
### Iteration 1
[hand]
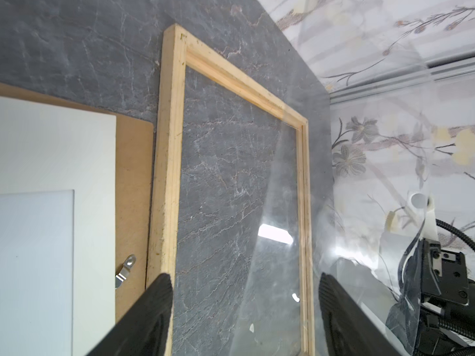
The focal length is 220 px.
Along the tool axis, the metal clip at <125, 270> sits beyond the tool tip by 0.055 m.
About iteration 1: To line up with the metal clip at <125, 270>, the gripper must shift left.

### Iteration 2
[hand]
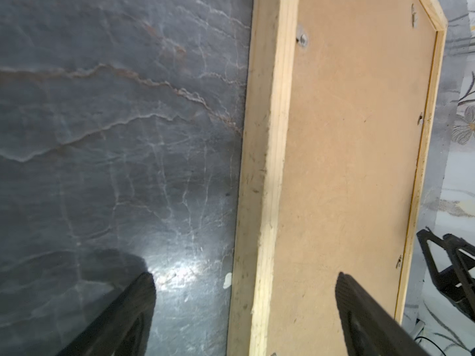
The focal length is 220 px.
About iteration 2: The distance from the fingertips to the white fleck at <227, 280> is 0.038 m.
